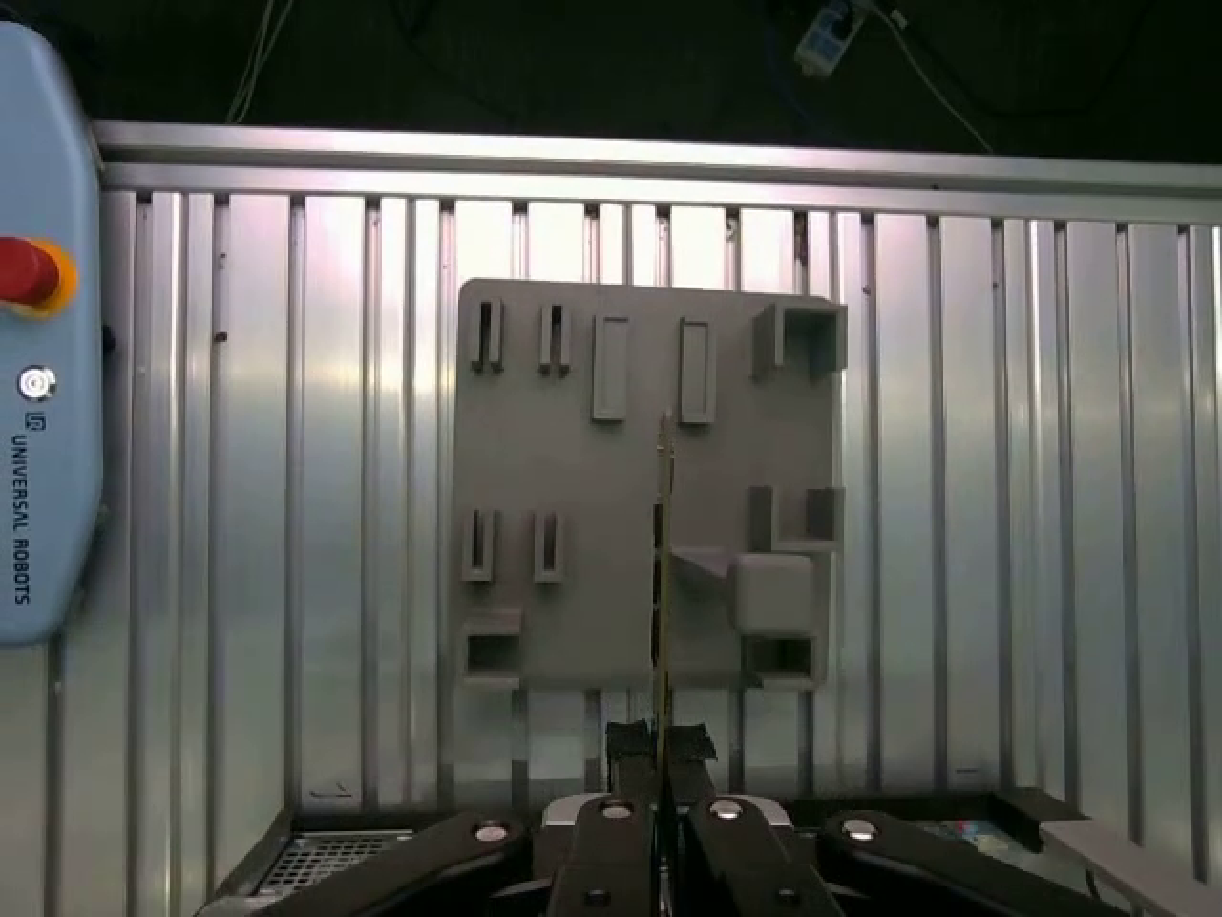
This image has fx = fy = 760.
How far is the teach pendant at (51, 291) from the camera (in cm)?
36.4
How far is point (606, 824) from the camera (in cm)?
10.8
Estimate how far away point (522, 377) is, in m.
0.41
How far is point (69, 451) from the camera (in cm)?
35.2
